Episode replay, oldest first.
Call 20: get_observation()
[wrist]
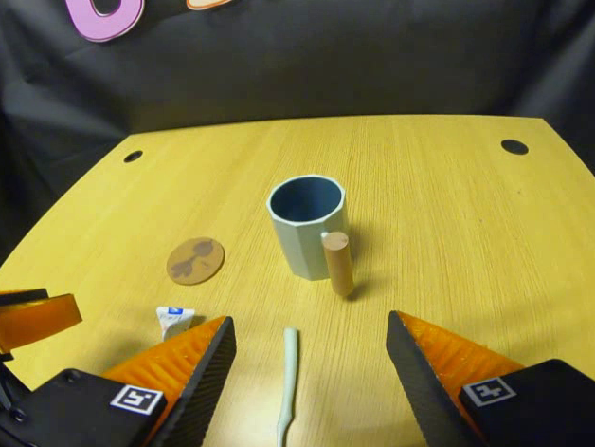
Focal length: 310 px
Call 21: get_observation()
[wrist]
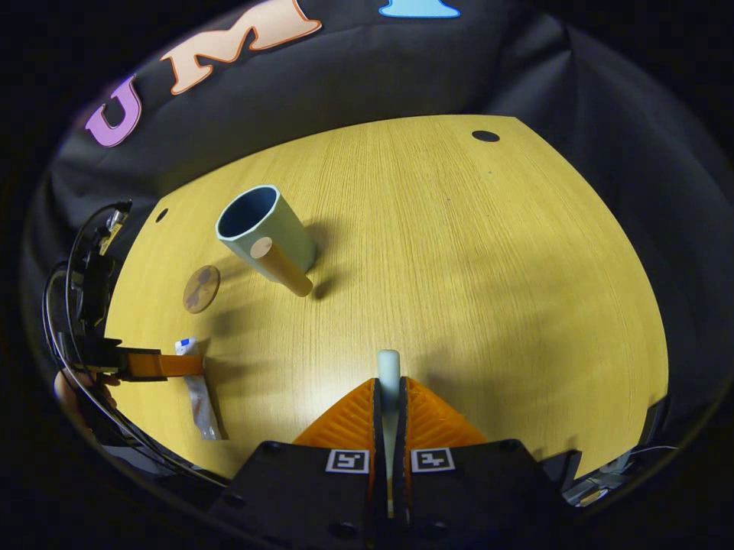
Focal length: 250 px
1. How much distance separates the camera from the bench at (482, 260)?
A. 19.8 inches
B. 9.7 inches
B.
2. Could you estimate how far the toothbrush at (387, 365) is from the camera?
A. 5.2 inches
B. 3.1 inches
A.
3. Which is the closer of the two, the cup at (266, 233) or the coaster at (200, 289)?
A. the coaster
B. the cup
B.
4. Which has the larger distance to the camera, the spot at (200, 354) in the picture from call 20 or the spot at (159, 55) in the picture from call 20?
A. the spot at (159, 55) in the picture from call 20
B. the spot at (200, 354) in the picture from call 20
A.
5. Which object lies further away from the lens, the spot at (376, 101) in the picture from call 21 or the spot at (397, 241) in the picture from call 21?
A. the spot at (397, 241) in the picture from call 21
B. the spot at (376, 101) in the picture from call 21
B.
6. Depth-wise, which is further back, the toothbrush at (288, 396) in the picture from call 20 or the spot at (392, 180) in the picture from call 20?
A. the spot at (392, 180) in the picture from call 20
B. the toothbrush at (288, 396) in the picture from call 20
A.
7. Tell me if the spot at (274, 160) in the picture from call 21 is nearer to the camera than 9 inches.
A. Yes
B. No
B.
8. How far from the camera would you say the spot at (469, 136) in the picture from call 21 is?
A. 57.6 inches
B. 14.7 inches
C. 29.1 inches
B.
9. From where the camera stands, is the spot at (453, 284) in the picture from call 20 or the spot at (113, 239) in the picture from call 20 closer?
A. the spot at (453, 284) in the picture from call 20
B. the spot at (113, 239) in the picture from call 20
A.
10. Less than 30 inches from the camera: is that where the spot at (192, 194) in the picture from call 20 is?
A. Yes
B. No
A.
